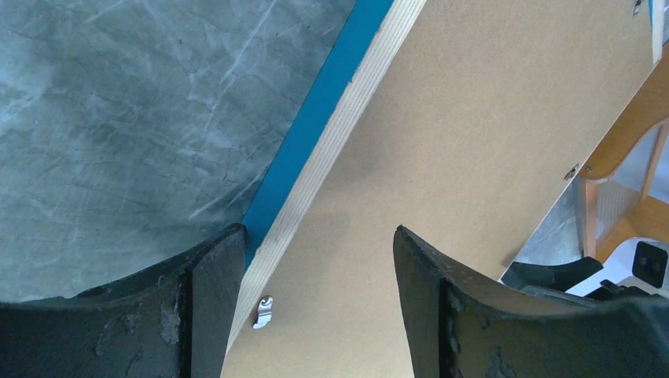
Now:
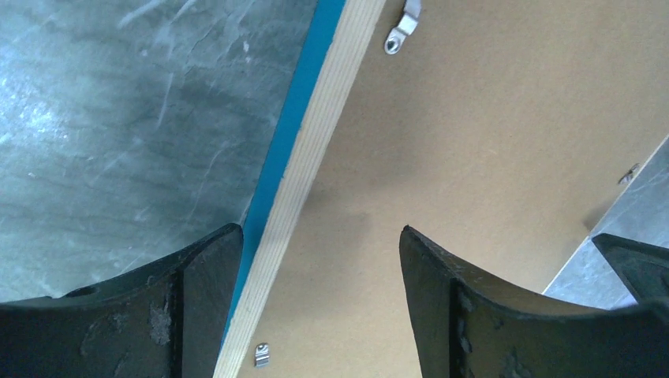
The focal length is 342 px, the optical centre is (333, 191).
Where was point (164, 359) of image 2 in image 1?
on the gripper
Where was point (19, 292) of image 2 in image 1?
out of view
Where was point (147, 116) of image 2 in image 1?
hidden
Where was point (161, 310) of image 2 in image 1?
on the gripper
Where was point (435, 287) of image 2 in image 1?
on the gripper
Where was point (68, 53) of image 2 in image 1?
[151, 242]
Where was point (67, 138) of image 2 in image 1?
hidden
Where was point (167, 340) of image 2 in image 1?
on the gripper
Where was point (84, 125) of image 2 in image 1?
hidden
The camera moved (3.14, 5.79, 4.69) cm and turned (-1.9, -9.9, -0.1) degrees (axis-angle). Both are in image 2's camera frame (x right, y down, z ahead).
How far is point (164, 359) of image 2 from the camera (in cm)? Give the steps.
Match in image 1: it moves with the camera, so can't triangulate
Depth ≈ 8.1 cm
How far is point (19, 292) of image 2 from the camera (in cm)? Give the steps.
Match in image 1: out of view, so can't triangulate
Depth ≈ 13.3 cm
